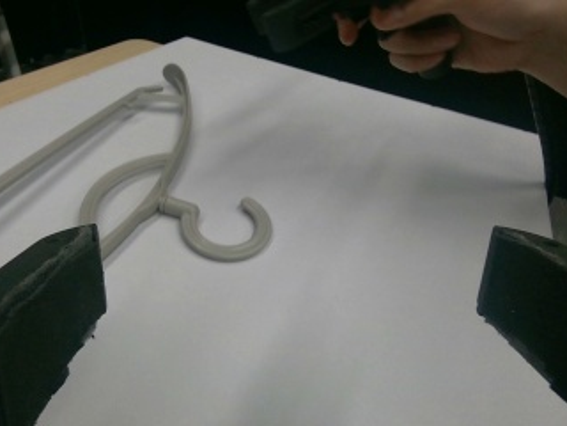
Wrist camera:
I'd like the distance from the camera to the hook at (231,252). Roughly 262 millimeters from the viewpoint.
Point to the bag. I don't see the bag anywhere in the frame.
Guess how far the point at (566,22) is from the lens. Looks like 276 millimeters.
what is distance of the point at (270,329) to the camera That's 225 millimeters.
